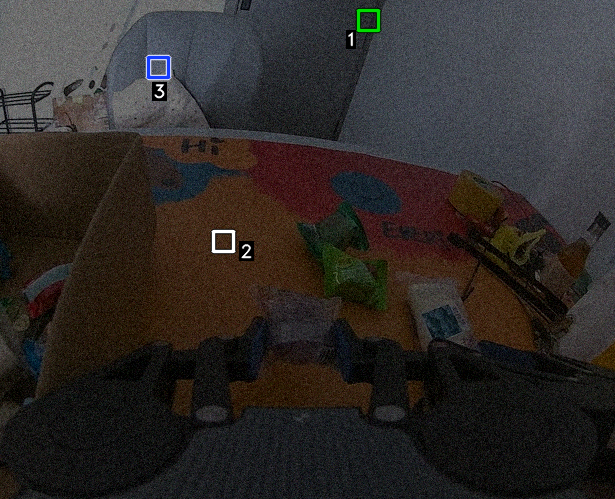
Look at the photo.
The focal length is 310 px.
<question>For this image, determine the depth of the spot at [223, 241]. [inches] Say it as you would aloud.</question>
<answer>ten inches</answer>
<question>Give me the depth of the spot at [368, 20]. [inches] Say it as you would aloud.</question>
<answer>fifty-six inches</answer>
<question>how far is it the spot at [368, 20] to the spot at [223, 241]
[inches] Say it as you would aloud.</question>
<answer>seventy-four inches</answer>
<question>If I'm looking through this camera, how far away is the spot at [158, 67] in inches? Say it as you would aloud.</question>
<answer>twenty-eight inches</answer>
